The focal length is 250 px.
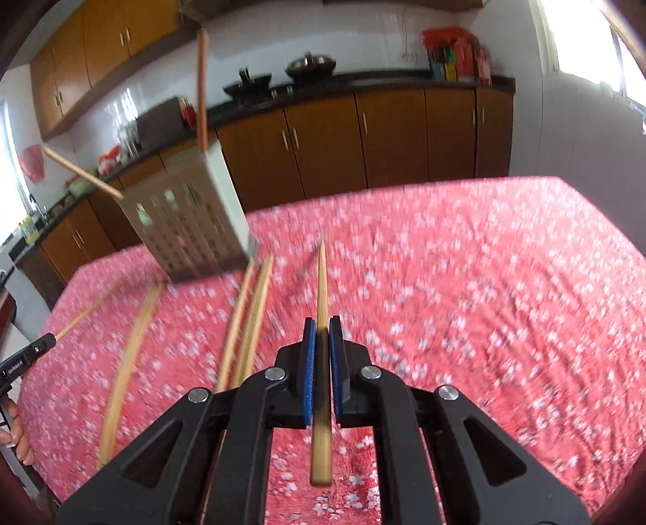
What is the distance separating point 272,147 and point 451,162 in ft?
3.652

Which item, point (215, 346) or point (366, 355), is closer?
point (366, 355)

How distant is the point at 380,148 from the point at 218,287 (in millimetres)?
1299

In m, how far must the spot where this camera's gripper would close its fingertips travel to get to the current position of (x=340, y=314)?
0.091

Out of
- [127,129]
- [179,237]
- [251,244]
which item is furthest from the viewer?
[127,129]

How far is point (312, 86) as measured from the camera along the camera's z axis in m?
1.189

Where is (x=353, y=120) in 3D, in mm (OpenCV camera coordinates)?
(163, -757, 1172)

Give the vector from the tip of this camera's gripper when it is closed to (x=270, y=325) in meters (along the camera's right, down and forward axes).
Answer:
(-0.049, 0.022, 0.093)

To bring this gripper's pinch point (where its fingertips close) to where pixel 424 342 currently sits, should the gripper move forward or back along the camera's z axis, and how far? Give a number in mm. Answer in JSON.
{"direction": "forward", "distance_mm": 50}

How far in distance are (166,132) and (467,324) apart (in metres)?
2.071

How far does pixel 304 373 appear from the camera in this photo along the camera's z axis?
80 mm

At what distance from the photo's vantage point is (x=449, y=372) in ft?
0.508

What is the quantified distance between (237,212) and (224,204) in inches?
1.26

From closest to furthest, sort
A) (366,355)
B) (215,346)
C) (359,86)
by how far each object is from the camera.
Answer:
(366,355) < (215,346) < (359,86)

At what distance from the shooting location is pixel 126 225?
1345mm

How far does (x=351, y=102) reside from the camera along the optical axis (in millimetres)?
1106

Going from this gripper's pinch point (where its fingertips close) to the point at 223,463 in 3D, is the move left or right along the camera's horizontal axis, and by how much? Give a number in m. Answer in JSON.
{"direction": "left", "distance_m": 0.024}

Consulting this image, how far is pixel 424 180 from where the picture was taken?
1.444 meters

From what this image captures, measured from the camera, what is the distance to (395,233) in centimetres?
29.4

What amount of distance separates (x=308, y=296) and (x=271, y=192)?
1265mm

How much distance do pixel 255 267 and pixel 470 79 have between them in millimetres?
1869

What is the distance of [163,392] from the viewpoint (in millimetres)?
176

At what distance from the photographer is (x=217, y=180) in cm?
21.9

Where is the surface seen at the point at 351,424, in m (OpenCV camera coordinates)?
(0.009, 0.051, 0.067)

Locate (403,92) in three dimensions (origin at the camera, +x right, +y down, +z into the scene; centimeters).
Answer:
(44.3, -92.6, 107.5)

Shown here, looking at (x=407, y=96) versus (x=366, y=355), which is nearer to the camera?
(x=366, y=355)
